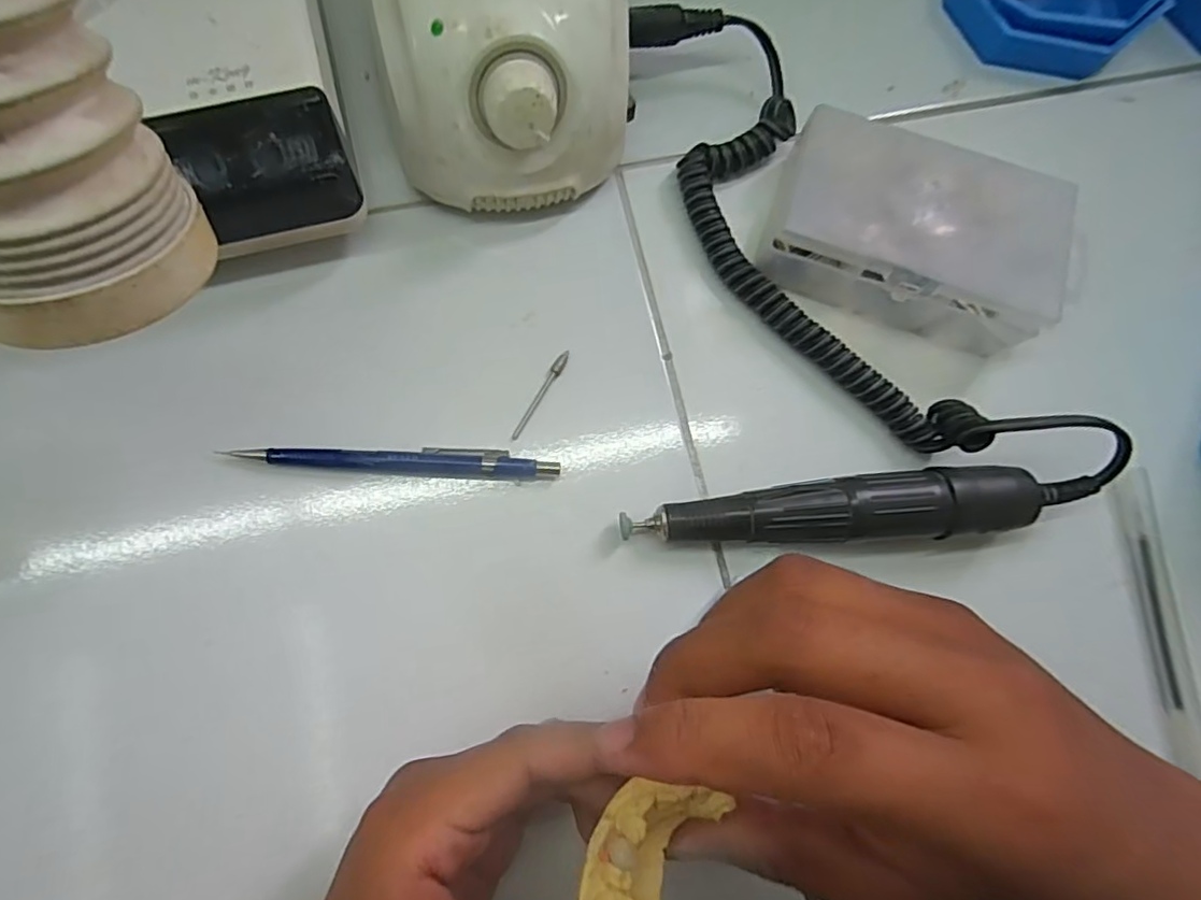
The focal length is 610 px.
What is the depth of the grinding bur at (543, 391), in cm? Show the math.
Opposite edges: (567, 351), (511, 441)
Physical size parallel to the image plane ≈ 4.6 cm
Size in pixels = √((567 - 511)² + (441 - 351)²) = 106 px
Distance = focal length × physical size / size in pixels = 610 × 4.6 / 106 = 26.5 cm
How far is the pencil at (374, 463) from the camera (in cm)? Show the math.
Opposite edges: (227, 455), (561, 468)
Physical size parallel to the image plane ≈ 14.1 cm
Size in pixels = √((561 - 227)² + (468 - 455)²) = 334 px
Distance = focal length × physical size / size in pixels = 610 × 14.1 / 334 = 25.8 cm
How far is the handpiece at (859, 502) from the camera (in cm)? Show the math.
Opposite edges: (621, 517), (1081, 498)
Physical size parallel to the image plane ≈ 18.6 cm
Size in pixels = √((1081 - 621)² + (517 - 498)²) = 460 px
Distance = focal length × physical size / size in pixels = 610 × 18.6 / 460 = 24.7 cm
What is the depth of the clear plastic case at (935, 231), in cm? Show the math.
Opposite edges: (777, 188), (1068, 283)
Physical size parallel to the image plane ≈ 13.3 cm
Size in pixels = √((1068 - 777)² + (283 - 188)²) = 306 px
Distance = focal length × physical size / size in pixels = 610 × 13.3 / 306 = 26.5 cm
